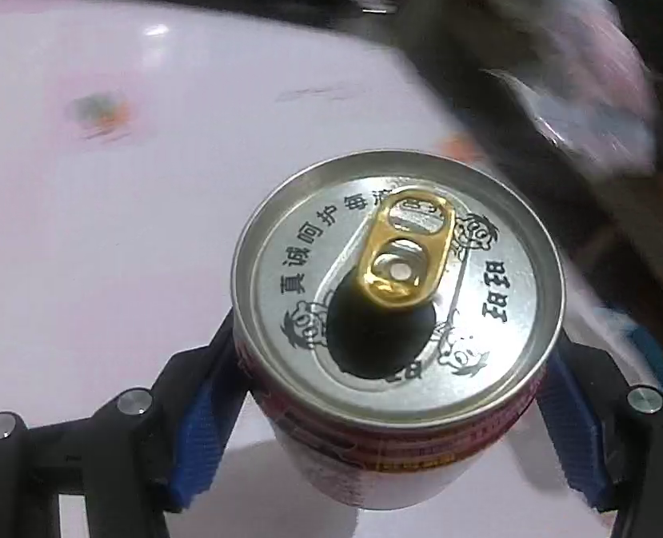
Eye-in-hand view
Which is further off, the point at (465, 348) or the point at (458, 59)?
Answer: The point at (458, 59)
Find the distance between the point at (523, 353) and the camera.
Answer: 73 millimetres
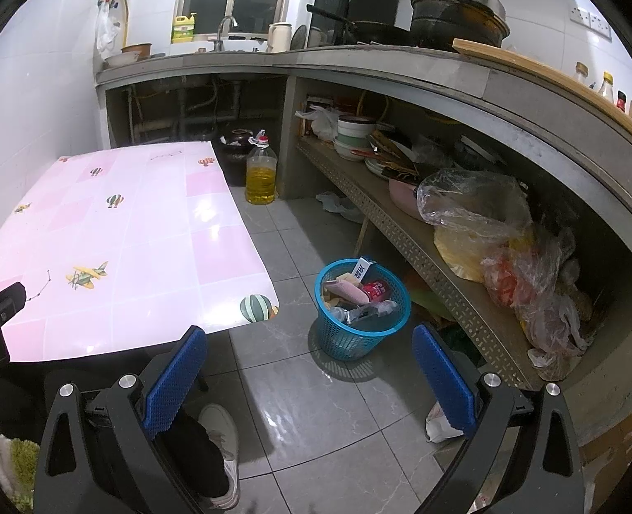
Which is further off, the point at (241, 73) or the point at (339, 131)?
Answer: The point at (241, 73)
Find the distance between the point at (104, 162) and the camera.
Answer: 451 millimetres
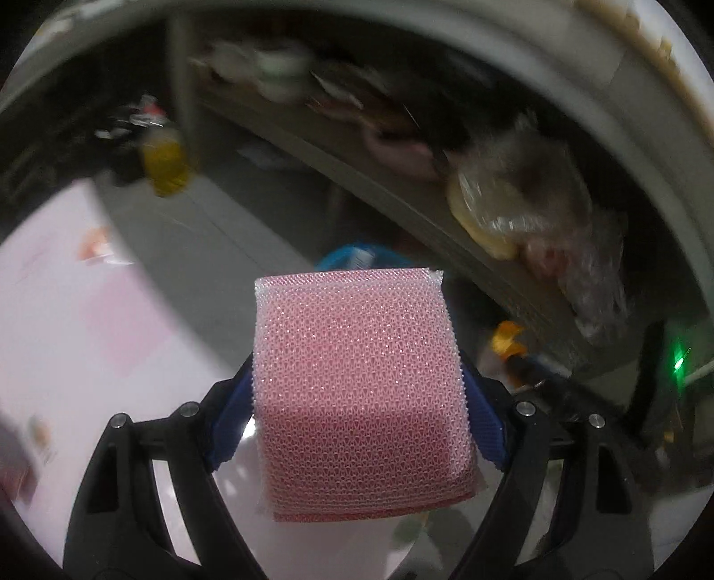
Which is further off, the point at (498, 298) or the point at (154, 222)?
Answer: The point at (154, 222)
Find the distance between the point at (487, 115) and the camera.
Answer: 547 millimetres
